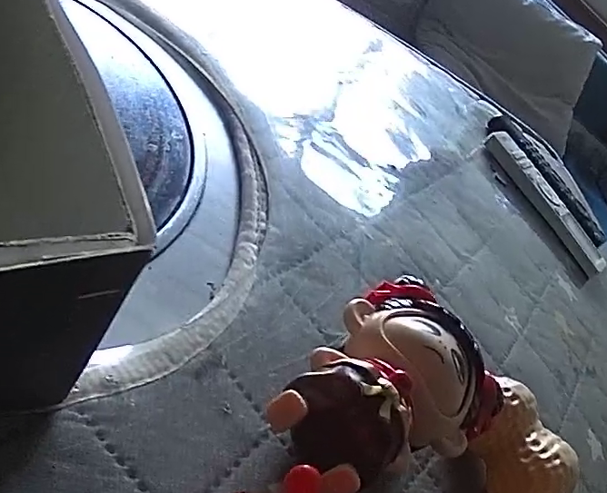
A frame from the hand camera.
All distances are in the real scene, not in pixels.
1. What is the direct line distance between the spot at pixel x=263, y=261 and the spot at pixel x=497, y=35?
roughly 1.809 m
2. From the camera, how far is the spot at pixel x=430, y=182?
roughly 0.463 m
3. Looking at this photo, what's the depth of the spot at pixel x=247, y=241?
roughly 0.296 m
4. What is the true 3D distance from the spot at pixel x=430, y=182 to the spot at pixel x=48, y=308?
roughly 0.356 m
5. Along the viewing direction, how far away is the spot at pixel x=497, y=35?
roughly 1.879 m
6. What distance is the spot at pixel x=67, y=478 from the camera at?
roughly 0.173 m
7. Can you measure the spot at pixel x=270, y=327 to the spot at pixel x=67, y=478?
roughly 0.111 m
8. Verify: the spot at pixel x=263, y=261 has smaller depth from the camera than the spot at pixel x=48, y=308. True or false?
false
